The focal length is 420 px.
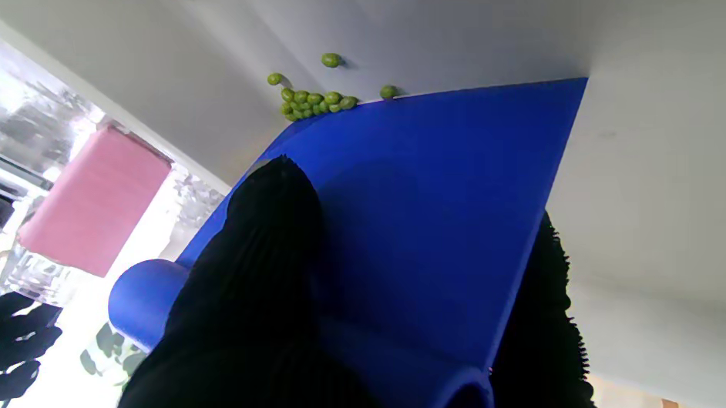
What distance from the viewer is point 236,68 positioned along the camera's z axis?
0.160 m

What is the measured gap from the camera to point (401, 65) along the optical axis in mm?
129

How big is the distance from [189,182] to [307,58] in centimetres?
27.6

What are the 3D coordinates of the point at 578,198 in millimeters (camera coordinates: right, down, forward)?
(79, -2, 156)

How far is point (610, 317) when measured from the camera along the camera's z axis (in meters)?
0.216

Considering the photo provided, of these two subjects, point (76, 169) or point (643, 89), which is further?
point (76, 169)

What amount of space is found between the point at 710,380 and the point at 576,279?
6.9 cm

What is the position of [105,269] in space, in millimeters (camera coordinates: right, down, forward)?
(-203, 51, 327)

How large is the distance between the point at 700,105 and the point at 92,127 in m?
0.372

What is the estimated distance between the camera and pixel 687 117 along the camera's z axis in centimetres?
10.6

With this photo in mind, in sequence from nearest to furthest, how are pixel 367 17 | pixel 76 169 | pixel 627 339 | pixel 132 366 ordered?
pixel 367 17
pixel 627 339
pixel 76 169
pixel 132 366

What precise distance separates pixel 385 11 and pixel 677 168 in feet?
0.310

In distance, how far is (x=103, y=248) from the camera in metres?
0.325

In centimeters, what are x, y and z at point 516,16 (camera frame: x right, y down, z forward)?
(3.6, -4.4, 10.0)

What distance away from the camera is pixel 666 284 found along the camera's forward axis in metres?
0.183

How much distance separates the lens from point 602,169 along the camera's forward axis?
136 millimetres

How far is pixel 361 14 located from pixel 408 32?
0.046ft

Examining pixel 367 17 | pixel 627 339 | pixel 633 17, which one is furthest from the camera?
pixel 627 339

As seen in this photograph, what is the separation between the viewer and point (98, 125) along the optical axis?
0.321 m

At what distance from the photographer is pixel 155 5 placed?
0.139 m

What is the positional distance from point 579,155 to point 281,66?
0.106 metres

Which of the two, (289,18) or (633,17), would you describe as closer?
(633,17)

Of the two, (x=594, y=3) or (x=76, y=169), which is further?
(x=76, y=169)
